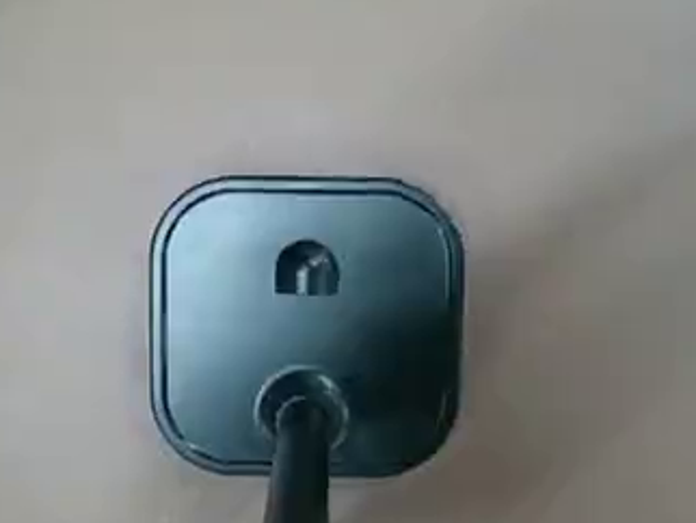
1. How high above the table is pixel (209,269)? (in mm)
Pixel (209,269) is 17 mm above the table.
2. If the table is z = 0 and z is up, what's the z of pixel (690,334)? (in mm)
Relative to the table, the height of pixel (690,334) is 0 mm.
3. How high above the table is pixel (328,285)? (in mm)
Measured up from the table, pixel (328,285) is at 17 mm.
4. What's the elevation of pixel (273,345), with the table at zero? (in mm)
Measured up from the table, pixel (273,345) is at 17 mm.
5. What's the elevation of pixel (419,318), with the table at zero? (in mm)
Pixel (419,318) is 18 mm above the table.
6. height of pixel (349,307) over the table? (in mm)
Relative to the table, the height of pixel (349,307) is 18 mm.
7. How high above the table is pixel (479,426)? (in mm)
Measured up from the table, pixel (479,426) is at 0 mm.
